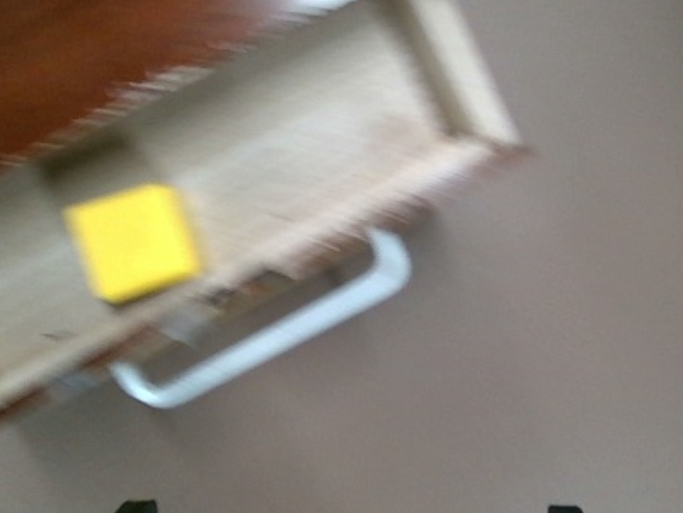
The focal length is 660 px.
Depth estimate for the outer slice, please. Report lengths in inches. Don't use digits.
outer slice not found

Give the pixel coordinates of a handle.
(280,334)

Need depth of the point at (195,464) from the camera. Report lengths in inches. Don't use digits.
twenty-one inches

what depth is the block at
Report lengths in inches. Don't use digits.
thirteen inches

